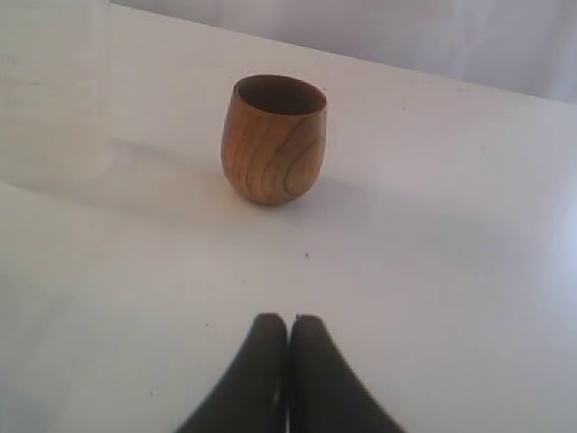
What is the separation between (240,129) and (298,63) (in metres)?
0.320

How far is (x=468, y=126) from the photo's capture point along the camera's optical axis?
61.8 cm

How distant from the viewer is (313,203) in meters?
0.458

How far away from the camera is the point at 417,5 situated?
70.7cm

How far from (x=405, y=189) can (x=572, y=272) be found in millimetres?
138

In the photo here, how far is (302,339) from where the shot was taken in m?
0.105

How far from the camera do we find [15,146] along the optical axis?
0.404 metres

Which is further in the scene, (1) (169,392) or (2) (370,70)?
(2) (370,70)

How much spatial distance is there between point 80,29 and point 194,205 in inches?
5.45

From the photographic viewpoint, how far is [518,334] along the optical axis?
372mm

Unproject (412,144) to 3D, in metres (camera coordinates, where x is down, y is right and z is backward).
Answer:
(-0.068, 0.117, -0.566)

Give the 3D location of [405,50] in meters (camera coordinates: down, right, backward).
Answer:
(-0.204, 0.144, -0.739)

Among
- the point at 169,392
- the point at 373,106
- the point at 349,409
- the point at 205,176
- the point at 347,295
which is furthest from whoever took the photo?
the point at 373,106

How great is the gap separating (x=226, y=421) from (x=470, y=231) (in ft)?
1.337

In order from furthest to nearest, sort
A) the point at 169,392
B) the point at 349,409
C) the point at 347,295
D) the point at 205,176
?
the point at 205,176 → the point at 347,295 → the point at 169,392 → the point at 349,409

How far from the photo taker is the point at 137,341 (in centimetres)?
32.3

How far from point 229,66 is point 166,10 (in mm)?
172

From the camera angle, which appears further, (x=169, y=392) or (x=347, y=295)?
(x=347, y=295)

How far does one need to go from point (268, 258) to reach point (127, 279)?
9.1cm

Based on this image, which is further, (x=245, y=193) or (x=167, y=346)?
(x=245, y=193)

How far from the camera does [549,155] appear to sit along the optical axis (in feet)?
1.924

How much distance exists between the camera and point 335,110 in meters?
0.602

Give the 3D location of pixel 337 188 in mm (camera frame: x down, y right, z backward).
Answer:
(-23, 40, -481)
